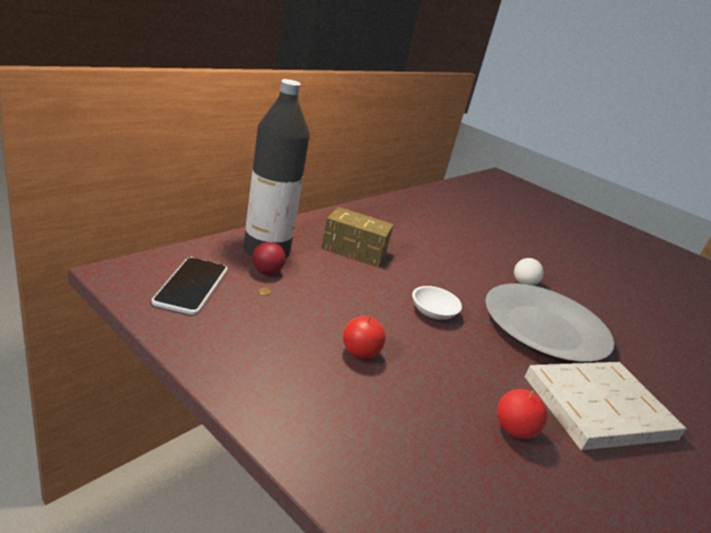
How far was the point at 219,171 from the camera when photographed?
121.5 centimetres

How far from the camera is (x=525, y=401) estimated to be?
71.0cm

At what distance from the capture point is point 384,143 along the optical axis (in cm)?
162.0

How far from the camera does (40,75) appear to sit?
863 millimetres

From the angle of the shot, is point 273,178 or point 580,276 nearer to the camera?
point 273,178

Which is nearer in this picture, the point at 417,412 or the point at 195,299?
the point at 417,412

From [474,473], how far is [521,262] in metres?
0.548

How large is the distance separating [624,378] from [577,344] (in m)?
0.113

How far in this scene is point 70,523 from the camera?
4.196ft

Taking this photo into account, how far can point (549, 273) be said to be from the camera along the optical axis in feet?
3.938

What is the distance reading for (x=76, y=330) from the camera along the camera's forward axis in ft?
3.727

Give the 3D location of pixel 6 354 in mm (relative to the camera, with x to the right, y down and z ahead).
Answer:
(-1075, 272, 1689)

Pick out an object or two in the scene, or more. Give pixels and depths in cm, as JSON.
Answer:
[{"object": "bowl", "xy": [436, 302], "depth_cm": 98.3}]

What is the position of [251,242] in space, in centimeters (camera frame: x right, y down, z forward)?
(-18.8, -4.4, 98.9)

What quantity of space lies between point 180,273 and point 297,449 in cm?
38.9

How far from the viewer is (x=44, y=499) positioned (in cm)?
129.4

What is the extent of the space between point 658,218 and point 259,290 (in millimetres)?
4217

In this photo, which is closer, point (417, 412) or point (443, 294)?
point (417, 412)
